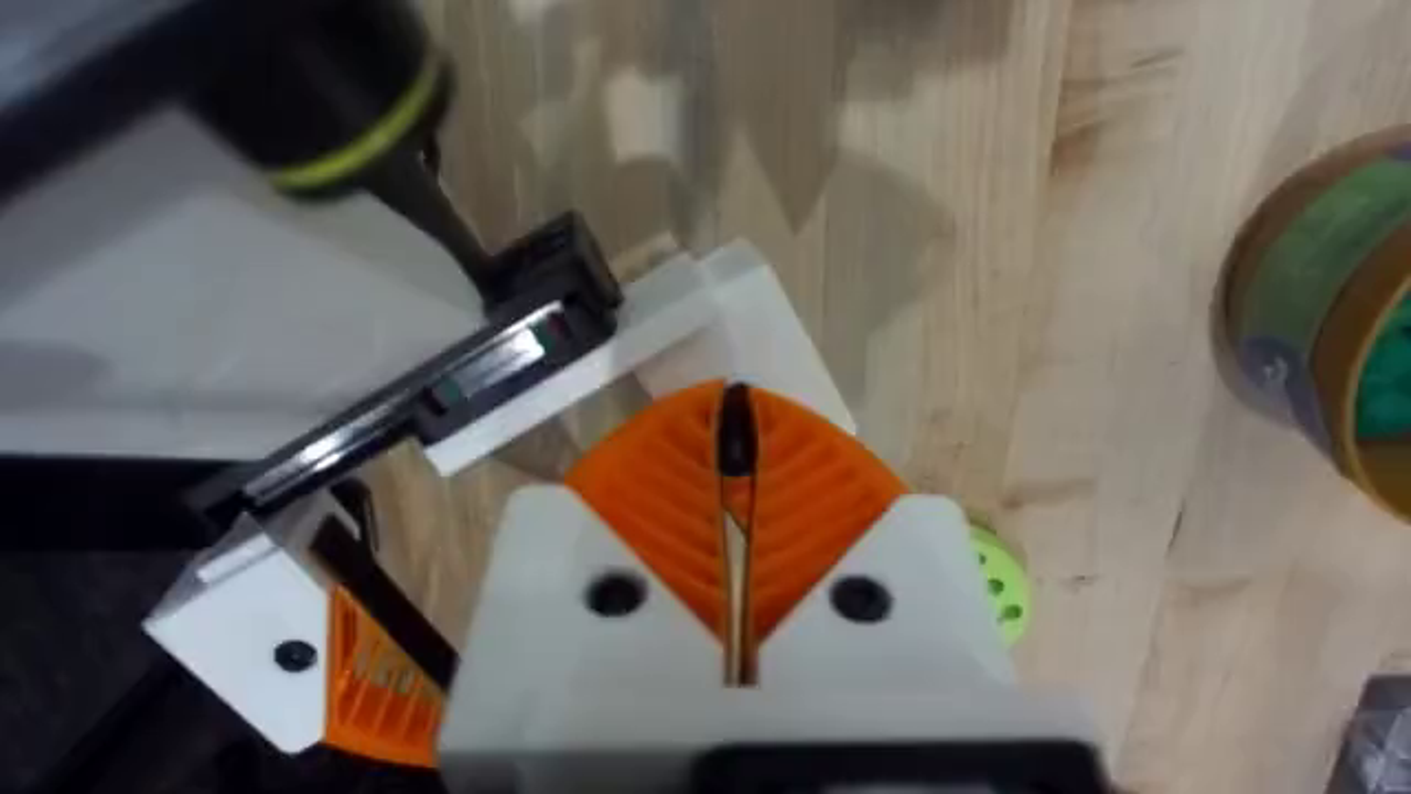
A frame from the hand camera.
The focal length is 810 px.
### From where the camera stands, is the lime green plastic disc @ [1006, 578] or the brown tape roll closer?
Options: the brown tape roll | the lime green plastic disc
the brown tape roll

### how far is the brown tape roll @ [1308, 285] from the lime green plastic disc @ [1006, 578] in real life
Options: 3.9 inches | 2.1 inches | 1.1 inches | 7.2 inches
7.2 inches

